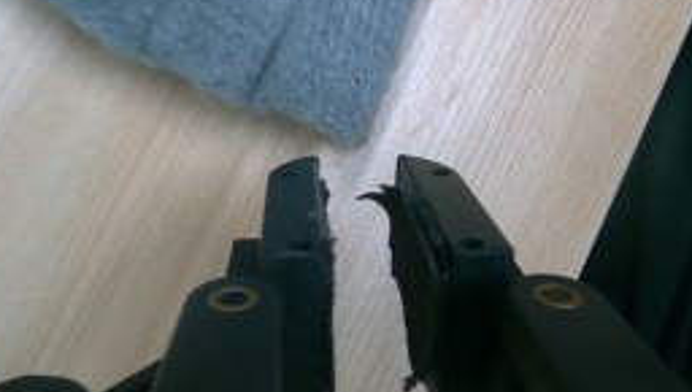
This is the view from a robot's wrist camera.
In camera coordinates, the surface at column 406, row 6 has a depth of 14.0 centimetres.
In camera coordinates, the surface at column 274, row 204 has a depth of 9.4 centimetres.
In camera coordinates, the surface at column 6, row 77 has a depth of 11.5 centimetres.
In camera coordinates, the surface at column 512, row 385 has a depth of 8.0 centimetres.
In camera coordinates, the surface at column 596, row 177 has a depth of 15.6 centimetres.
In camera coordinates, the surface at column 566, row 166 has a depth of 15.3 centimetres.
